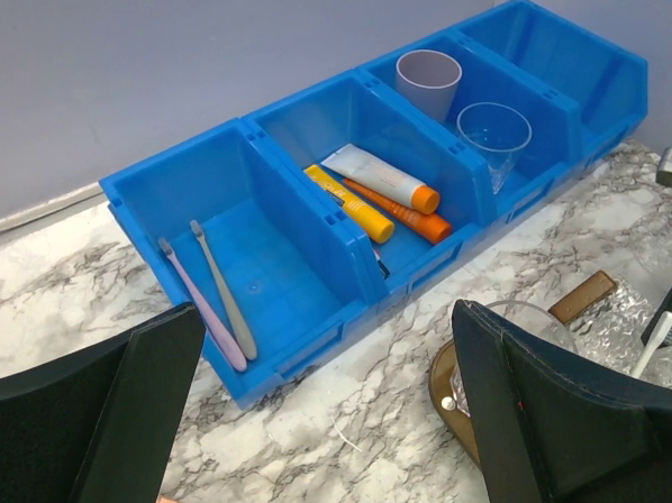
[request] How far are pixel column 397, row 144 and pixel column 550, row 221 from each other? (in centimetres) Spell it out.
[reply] twenty-one centimetres
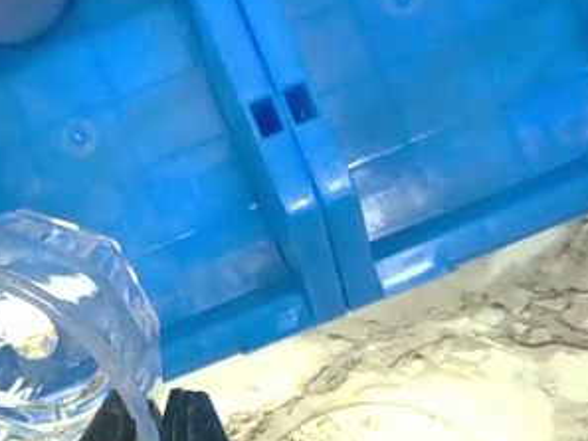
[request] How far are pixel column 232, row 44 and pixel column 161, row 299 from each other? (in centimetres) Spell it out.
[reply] fourteen centimetres
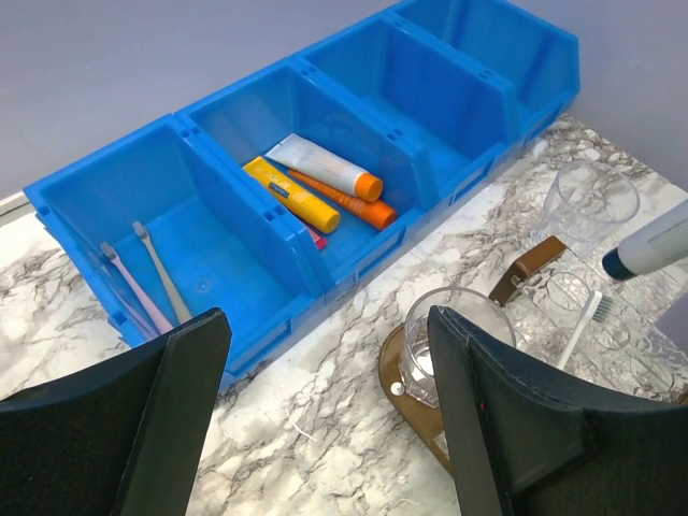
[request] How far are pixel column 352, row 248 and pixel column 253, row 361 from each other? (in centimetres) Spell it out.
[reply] seventeen centimetres
